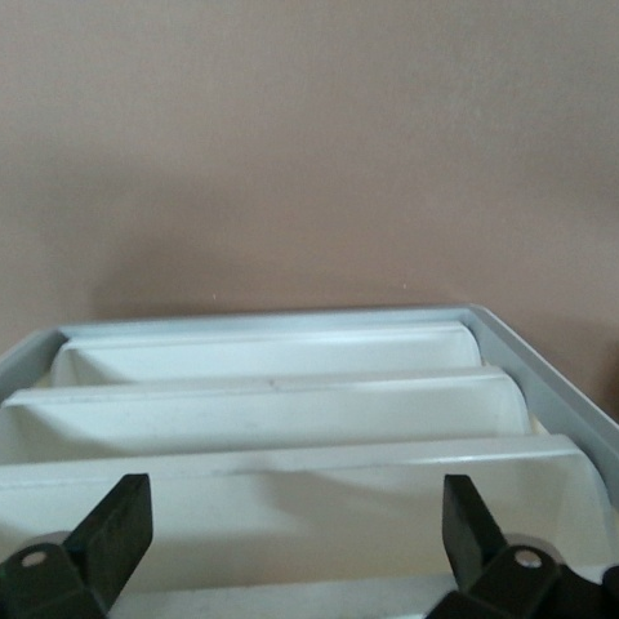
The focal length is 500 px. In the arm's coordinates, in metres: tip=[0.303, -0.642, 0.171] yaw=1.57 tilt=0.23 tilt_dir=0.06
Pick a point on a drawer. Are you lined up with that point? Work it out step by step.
Drawer: pixel (262, 497)
Where the gripper would land: (299, 503)
Gap right in the picture ≈ -0.015 m
Gap up in the picture ≈ -0.015 m
Picture right, in the arm's axes = (cos(yaw), sin(yaw)) = (cos(1.57), sin(1.57)) = (0.001, 1.000)
Picture up, in the arm's axes = (-sin(yaw), cos(yaw)) = (-1.000, 0.001)
Move = gap right · picture right + gap up · picture up = -0.015 · (0.001, 1.000) + (-0.015) · (-1.000, 0.001) = (0.015, -0.015) m
Target = tip + move = (0.303, -0.642) + (0.015, -0.015) = (0.318, -0.657) m
Distance to move = √(0.015² + (-0.015)²) = 0.021 m
Lined up (within 0.02 m)? 0.021 ≥ 0.02, so no
